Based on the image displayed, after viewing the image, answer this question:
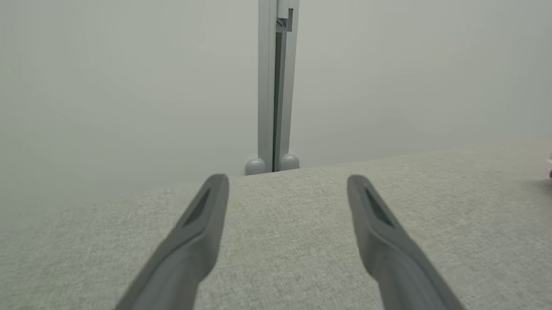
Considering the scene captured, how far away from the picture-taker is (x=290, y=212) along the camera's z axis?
0.236 metres

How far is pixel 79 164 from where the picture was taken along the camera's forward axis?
495 mm

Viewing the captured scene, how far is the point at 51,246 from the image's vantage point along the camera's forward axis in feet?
0.674

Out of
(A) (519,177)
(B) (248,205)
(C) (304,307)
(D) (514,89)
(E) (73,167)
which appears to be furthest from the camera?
(D) (514,89)

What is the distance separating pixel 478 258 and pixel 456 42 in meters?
0.577

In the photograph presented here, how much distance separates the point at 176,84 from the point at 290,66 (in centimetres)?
18.9

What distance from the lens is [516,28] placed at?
0.639m

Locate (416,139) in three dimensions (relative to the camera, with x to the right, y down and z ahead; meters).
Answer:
(0.323, -0.036, 0.690)

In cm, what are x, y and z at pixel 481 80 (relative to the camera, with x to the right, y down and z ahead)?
(47.0, -17.1, 67.4)

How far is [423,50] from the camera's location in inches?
23.53

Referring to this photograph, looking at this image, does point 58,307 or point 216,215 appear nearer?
point 216,215

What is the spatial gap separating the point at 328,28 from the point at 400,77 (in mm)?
189

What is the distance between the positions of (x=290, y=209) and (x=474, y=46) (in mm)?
628

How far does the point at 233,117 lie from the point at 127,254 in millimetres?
367

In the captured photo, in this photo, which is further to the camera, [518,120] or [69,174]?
[518,120]

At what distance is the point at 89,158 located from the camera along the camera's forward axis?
1.625 ft

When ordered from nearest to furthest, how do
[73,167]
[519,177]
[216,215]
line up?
[216,215]
[519,177]
[73,167]

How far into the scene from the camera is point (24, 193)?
19.23 inches

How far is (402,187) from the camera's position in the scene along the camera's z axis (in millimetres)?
271

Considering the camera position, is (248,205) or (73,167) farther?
(73,167)

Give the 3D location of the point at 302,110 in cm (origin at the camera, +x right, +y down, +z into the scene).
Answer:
(5.2, -8.2, 58.0)

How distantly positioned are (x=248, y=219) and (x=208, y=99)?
331mm

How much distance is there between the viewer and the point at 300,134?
60.0cm
